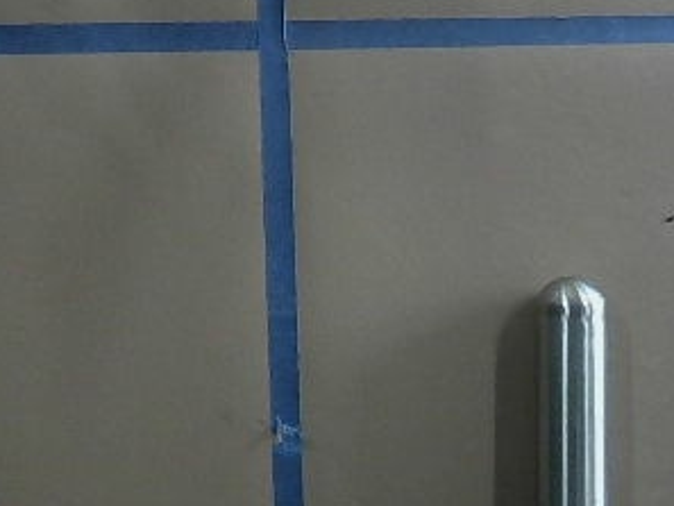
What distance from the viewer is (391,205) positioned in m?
0.359

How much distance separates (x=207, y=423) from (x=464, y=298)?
9.5 centimetres

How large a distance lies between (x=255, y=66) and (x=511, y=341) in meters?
0.128

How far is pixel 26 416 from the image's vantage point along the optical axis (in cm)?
36.1

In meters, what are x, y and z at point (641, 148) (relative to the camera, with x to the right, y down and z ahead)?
(0.106, -0.036, 0.359)

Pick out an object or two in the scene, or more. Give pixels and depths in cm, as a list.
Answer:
- metal muddler rod (575, 498): 35.2 cm

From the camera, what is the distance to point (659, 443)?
14.46 inches

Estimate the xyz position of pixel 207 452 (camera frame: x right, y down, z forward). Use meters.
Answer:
(-0.042, 0.066, 0.364)

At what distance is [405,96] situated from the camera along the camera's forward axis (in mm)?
356

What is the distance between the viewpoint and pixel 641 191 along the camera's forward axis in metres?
0.360

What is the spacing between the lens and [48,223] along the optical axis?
357 mm

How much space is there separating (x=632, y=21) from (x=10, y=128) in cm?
21.1

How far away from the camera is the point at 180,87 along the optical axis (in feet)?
1.162

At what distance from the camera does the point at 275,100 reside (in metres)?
0.355

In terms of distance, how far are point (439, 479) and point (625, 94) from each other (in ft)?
0.485
